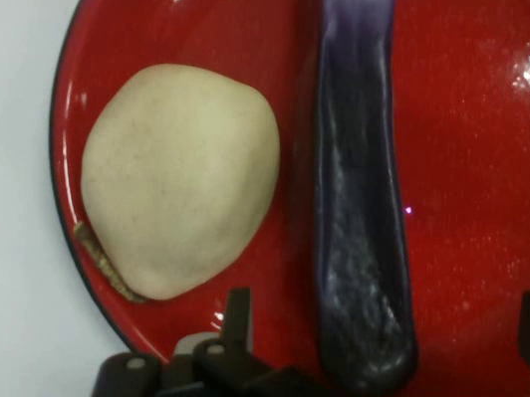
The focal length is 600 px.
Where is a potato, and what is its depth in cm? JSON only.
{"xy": [177, 222], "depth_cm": 20.8}
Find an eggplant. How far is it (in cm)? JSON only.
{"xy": [362, 209], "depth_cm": 21.8}
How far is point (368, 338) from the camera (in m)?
0.218
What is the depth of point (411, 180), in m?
0.247
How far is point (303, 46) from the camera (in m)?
0.255
